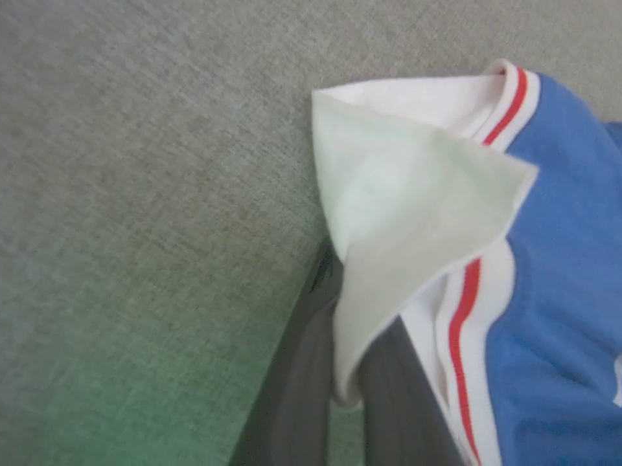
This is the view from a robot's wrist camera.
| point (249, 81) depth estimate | 9.0 cm |
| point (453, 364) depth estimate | 10.4 cm |
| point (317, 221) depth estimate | 9.7 cm |
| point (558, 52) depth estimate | 13.6 cm |
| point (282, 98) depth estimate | 9.3 cm |
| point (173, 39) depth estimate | 8.5 cm |
